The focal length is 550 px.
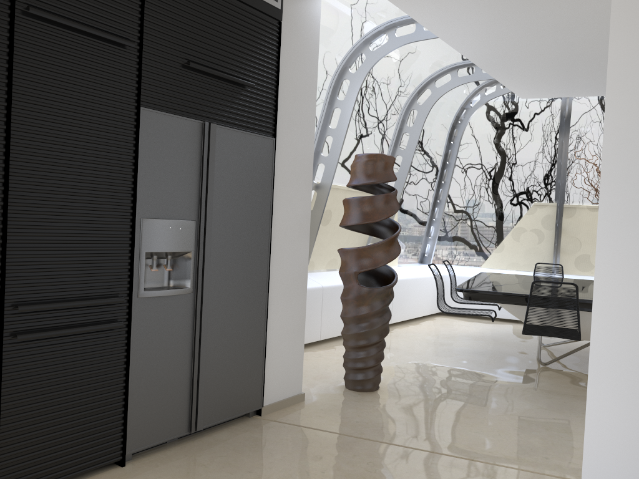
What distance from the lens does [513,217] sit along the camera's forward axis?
823cm

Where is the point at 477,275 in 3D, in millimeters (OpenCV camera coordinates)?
(1861, 429, 6511)

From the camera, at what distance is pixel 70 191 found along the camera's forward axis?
2480 millimetres

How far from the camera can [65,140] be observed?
245 cm

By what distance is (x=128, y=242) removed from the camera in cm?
273

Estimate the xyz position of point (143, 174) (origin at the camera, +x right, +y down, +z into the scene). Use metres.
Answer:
(-0.88, -0.33, 2.77)

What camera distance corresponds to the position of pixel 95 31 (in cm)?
249

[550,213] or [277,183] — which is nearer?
[277,183]

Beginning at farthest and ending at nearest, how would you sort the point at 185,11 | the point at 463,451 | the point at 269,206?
the point at 269,206 > the point at 463,451 > the point at 185,11

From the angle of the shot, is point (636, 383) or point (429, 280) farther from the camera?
point (429, 280)

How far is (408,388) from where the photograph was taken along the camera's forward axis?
4.41m

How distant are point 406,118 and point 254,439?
4837 mm

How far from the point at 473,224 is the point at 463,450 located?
569 centimetres

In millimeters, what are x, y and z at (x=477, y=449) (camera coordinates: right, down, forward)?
(920, 1225, 3218)

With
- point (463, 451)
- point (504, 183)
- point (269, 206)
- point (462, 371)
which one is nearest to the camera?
point (463, 451)

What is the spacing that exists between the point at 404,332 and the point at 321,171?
2286 millimetres

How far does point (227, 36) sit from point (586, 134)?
6.04m

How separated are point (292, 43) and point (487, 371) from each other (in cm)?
335

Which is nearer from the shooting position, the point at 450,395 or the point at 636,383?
the point at 636,383

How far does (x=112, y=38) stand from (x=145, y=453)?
6.90 ft

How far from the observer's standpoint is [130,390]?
2.78 m

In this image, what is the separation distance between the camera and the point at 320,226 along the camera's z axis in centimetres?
627

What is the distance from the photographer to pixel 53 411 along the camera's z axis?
2.47 m
